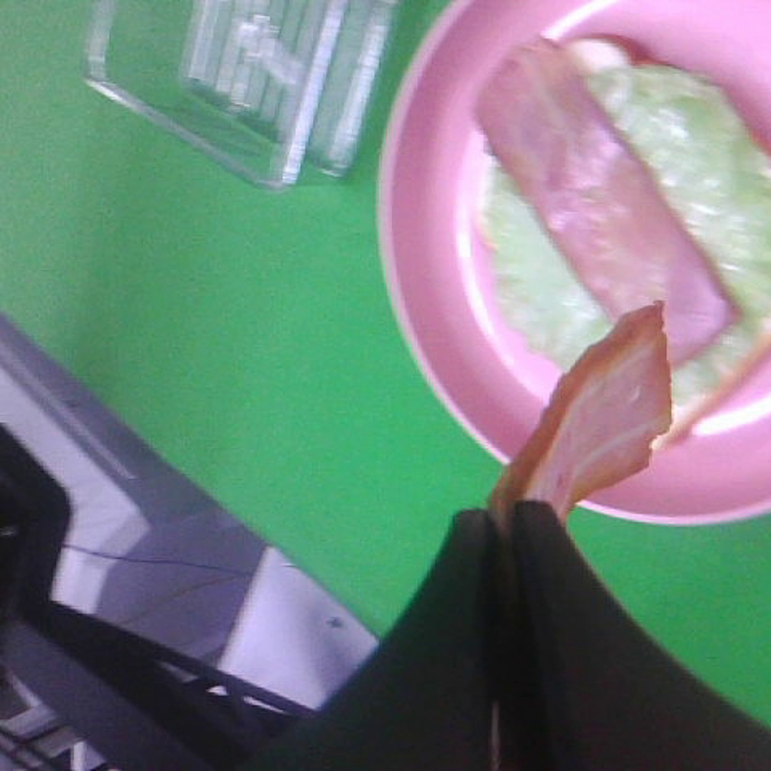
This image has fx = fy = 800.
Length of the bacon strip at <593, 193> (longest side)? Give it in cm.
around 12.9 cm
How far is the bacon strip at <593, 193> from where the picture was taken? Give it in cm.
It's about 28.7 cm away.
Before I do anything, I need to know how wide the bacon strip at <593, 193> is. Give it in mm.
Looks like 41 mm.
